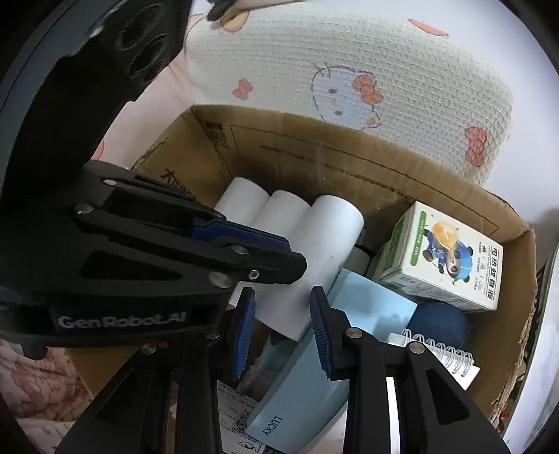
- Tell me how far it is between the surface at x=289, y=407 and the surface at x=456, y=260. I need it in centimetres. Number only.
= 14.5
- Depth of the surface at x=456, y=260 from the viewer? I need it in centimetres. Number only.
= 9.7
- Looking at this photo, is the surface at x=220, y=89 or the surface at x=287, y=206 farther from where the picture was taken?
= surface at x=220, y=89
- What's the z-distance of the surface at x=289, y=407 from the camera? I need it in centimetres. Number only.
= 11.2
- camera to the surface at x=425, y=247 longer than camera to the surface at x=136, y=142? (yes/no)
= no
